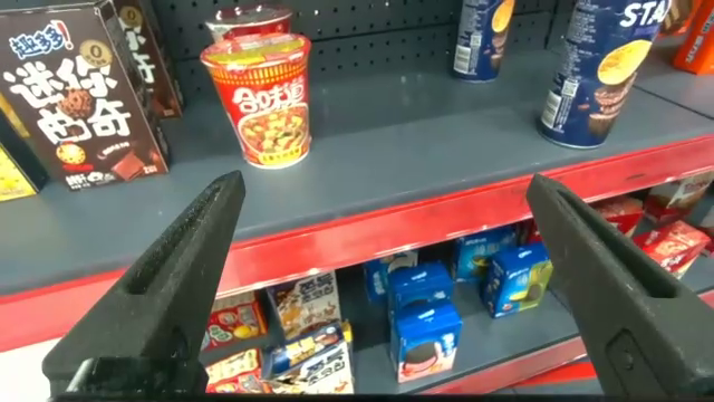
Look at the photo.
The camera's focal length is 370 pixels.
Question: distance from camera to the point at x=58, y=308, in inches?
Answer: 10.4 in

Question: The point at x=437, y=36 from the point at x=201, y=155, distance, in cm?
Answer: 38.2 cm

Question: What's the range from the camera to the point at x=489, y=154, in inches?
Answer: 14.6 in

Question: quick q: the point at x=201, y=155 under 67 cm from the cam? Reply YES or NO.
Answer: YES

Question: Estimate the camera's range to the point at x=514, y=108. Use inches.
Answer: 17.5 in

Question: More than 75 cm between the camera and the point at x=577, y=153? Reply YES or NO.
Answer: NO

